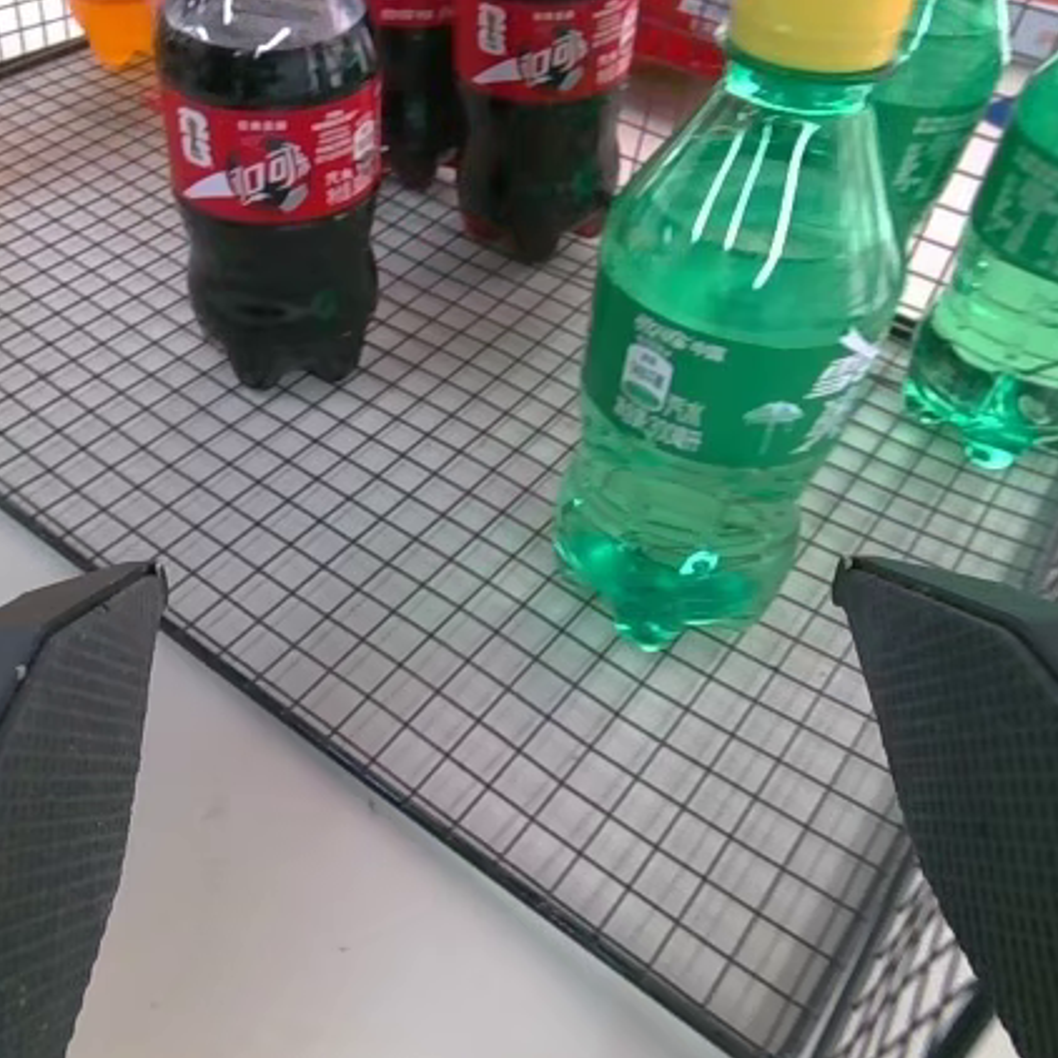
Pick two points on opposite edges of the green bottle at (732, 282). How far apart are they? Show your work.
True size ~ 6.0 cm
Opposite edges: (605, 236), (883, 338)
Size in pixels = sqrt((883 - 605)**2 + (338 - 236)**2) = 296 px
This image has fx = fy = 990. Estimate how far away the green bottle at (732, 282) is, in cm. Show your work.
Depth = focal length * true size / size in pixels = 990 * 6.0 / 296 = 20.1 cm
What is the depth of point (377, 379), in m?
0.339
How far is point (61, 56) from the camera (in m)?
0.497
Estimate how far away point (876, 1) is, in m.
0.164
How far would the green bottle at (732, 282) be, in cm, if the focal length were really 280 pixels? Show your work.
Depth = focal length * true size / size in pixels = 280 * 6.0 / 296 = 5.7 cm
